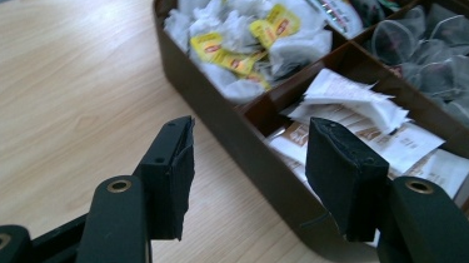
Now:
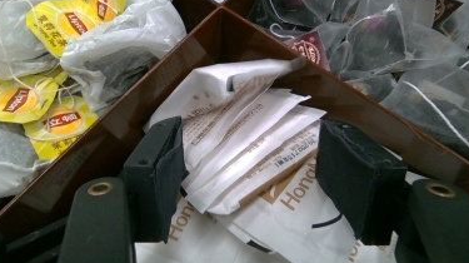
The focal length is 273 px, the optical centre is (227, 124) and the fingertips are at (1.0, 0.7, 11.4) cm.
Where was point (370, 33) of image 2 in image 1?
[434, 72]
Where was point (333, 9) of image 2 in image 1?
[410, 58]
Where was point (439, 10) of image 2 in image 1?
out of view
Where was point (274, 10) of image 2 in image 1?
[374, 51]
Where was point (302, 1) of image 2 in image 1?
[394, 48]
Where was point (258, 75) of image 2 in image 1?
[361, 83]
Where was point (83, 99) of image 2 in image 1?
[261, 72]
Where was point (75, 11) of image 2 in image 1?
[269, 27]
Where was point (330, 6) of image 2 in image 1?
[409, 56]
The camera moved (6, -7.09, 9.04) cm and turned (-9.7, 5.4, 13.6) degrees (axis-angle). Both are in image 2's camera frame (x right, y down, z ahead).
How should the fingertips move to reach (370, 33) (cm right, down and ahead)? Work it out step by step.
Same point in image 1: (434, 72)
Lens distortion: small
Corrected for the turn = (434, 72) rotated by (9.7, -5.4, -13.6) degrees = (384, -18)
Shift in y = -18 - 33 = -51 px
Pixels from centre = -18 - 124 = -142 px
Depth = (focal length * move down - pixels from centre * move ahead) / shift = (273 * (-7.09) - (-142) * 9.04) / (-51) = (-1935.57 - (-1283.68)) / (-51) = -651.89 / (-51) = 12.8 cm
Right of the camera = (x - centre x) * depth / focal length = (370 - 227) * 12.8 / 273 = 6.7 cm
Down from the camera = (y - centre y) * depth / focal length = (33 - 124) * 12.8 / 273 = -4.3 cm
Offset = (right, down, depth) - fingertips = (6.7, -4.3, 12.8) - (1.0, 0.7, 11.4) = (5.7, -5.0, 1.4) cm
Between the fingers? no
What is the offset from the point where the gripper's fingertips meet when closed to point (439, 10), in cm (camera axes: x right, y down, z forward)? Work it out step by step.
Same point in image 1: out of view, so can't triangulate
Depth by eye: about 12.8 cm
Right of the camera: about 10.1 cm
Down from the camera: about -5.4 cm
Offset = (right, down, depth) - fingertips = (10.1, -5.4, 12.8) - (1.0, 0.7, 11.4) = (9.1, -6.1, 1.4) cm
Between the fingers? no
